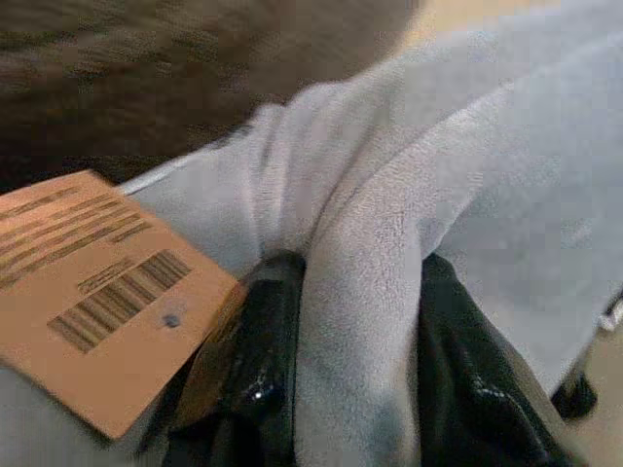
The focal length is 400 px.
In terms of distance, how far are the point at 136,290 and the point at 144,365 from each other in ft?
0.051

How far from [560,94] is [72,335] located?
0.108 metres

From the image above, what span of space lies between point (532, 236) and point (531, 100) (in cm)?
3.4

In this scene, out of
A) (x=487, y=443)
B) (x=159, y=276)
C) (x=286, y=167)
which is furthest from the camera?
(x=286, y=167)

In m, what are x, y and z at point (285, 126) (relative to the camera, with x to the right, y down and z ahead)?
(-0.008, -0.030, 0.110)

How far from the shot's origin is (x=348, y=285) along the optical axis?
0.230 feet

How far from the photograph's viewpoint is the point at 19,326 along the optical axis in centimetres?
6.3

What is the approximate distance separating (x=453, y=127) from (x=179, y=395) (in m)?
0.074

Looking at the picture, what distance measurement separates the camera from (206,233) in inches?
3.97

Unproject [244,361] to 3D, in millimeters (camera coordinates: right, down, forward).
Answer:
(-11, 20, 64)

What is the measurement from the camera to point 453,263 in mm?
92

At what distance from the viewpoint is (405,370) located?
0.215 ft

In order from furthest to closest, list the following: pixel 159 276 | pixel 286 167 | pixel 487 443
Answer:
pixel 286 167 → pixel 159 276 → pixel 487 443

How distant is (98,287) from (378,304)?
52mm

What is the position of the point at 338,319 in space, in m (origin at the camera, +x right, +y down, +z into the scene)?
(0.004, 0.014, 0.068)

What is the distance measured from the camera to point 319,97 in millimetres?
110

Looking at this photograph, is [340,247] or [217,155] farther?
[217,155]

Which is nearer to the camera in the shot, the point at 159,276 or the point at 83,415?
the point at 83,415

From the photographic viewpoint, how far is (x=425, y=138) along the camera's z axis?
81 mm

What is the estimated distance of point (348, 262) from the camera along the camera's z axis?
0.072 m

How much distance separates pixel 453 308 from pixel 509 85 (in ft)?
0.170

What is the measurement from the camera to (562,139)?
8.7 centimetres

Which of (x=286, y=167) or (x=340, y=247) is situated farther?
(x=286, y=167)
